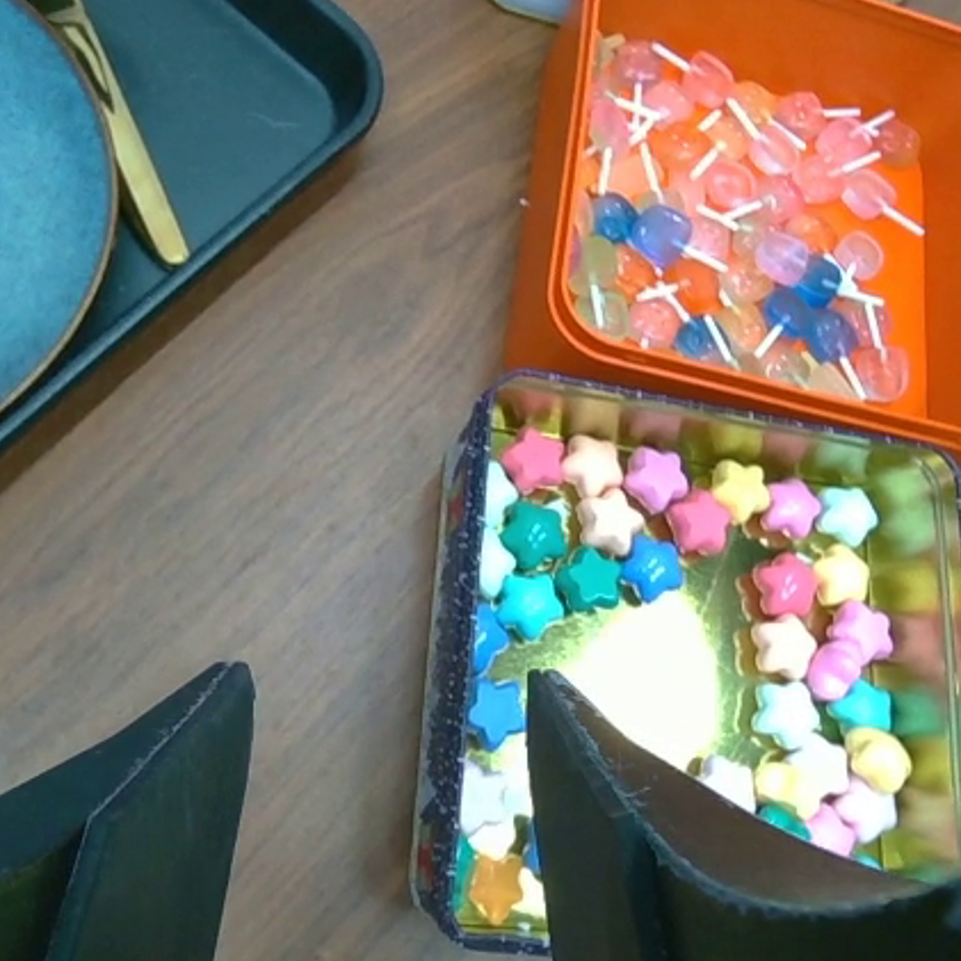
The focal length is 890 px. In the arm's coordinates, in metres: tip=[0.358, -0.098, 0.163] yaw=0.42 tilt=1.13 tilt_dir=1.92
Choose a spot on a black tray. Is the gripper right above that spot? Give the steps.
Black tray: at (252, 81)
Spot straight below the gripper: (331, 742)
Gap right in the picture ≈ -0.041 m
Gap up in the picture ≈ 0.253 m
Picture right, in the arm's axes = (cos(yaw), sin(yaw)) = (cos(0.42), sin(0.42)) = (0.913, 0.408)
Picture up, in the arm's axes = (-sin(yaw), cos(yaw)) = (-0.408, 0.913)
Move = gap right × picture right + gap up × picture up = -0.041 × (0.913, 0.408) + 0.253 × (-0.408, 0.913) = (-0.141, 0.214) m
New position = tip + move = (0.358, -0.098) + (-0.141, 0.214) = (0.217, 0.116) m
Distance to move = √((-0.141)² + 0.214²) = 0.256 m
Lined up (within 0.02 m)? 0.256 ≥ 0.02, so no
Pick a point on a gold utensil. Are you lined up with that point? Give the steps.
Gold utensil: at (151, 217)
Spot straight below the gripper: (331, 742)
Gap right in the picture ≈ -0.072 m
Gap up in the picture ≈ 0.183 m
Picture right, in the arm's axes = (cos(yaw), sin(yaw)) = (cos(0.42), sin(0.42)) = (0.913, 0.408)
Picture up, in the arm's axes = (-sin(yaw), cos(yaw)) = (-0.408, 0.913)
Move = gap right × picture right + gap up × picture up = -0.072 × (0.913, 0.408) + 0.183 × (-0.408, 0.913) = (-0.140, 0.138) m
New position = tip + move = (0.358, -0.098) + (-0.140, 0.138) = (0.218, 0.040) m
Distance to move = √((-0.140)² + 0.138²) = 0.197 m
Lined up (within 0.02 m)? 0.197 ≥ 0.02, so no
